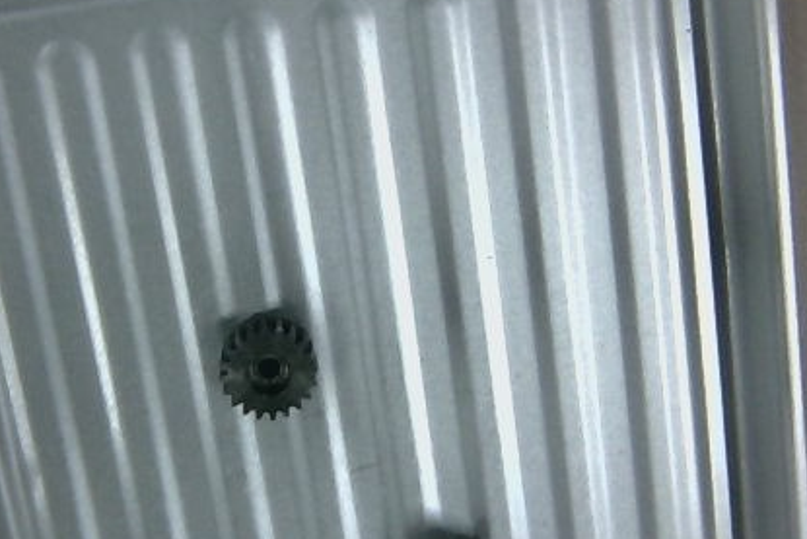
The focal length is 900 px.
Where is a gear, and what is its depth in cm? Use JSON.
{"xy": [267, 353], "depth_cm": 19.3}
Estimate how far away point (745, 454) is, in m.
0.214
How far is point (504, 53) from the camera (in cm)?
19.7
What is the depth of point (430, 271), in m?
0.204
